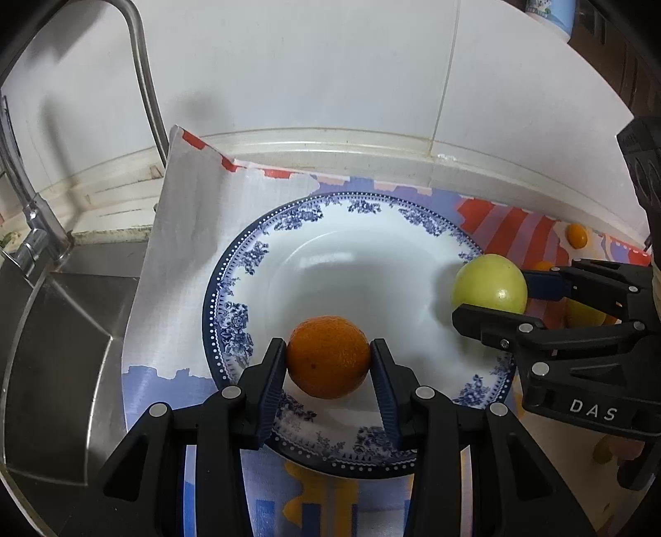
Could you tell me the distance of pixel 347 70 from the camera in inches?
6.40

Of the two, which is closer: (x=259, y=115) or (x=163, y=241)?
(x=163, y=241)

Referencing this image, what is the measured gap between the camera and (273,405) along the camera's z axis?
8.4 cm

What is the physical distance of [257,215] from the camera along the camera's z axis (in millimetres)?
203

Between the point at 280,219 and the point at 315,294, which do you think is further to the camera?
the point at 280,219

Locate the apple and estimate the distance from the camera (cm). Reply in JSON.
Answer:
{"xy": [490, 289], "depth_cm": 11.5}

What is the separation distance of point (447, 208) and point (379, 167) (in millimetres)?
81

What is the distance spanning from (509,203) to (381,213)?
18.0cm

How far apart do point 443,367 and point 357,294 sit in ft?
0.25

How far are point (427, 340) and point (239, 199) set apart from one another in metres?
0.19

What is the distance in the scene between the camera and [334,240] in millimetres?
198

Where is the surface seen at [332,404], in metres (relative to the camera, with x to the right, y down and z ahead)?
(0.003, 0.066, 0.124)

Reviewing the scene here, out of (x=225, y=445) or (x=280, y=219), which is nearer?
(x=225, y=445)

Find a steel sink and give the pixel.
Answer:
[54, 338]

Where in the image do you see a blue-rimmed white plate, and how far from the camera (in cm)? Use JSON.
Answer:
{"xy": [355, 268], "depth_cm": 18.4}

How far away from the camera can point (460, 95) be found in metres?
0.17

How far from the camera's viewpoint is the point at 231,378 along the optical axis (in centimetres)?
12.3

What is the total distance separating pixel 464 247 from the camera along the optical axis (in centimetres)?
19.2

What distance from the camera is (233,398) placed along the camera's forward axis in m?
0.07

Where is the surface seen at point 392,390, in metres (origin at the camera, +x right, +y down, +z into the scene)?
(0.023, 0.038, 0.080)
